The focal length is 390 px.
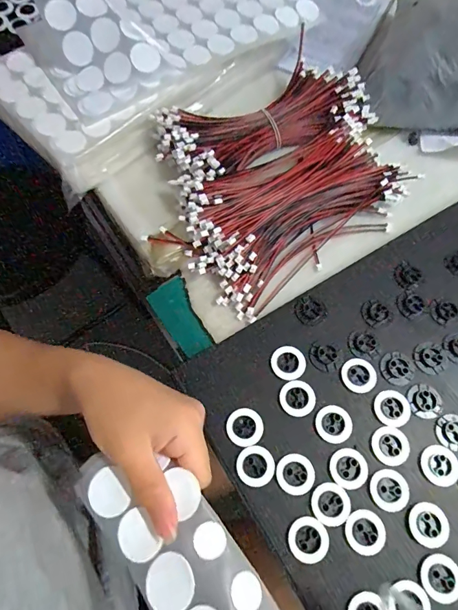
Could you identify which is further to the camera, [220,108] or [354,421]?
[220,108]

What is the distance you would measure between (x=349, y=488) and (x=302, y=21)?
47.4cm

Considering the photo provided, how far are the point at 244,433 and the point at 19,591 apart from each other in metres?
0.176

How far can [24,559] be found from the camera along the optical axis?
258 mm

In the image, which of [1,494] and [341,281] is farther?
[341,281]

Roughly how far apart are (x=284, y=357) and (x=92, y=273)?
0.207 metres

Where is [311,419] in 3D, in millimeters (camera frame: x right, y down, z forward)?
(66, 91, 309)

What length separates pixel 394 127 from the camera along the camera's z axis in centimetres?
42.2

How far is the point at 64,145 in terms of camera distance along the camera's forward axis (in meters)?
0.379

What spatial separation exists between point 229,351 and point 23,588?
21.4cm

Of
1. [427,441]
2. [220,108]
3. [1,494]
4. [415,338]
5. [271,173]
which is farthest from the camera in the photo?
[220,108]

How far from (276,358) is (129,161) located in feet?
0.870

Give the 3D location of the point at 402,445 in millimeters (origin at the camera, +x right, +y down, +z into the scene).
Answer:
(135, 110, 301)

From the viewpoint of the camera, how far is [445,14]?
36.7 centimetres

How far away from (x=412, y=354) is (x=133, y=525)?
9.93 inches

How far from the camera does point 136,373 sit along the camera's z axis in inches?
10.59

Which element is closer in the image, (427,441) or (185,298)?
(427,441)

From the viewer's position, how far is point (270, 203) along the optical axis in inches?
14.24

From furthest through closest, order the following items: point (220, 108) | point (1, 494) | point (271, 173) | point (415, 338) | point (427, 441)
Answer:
point (220, 108)
point (271, 173)
point (415, 338)
point (427, 441)
point (1, 494)

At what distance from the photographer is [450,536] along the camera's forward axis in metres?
0.279

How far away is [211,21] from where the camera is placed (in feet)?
1.418

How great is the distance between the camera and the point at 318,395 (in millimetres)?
315

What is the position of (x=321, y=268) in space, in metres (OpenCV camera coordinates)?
(0.089, -0.035, 0.368)
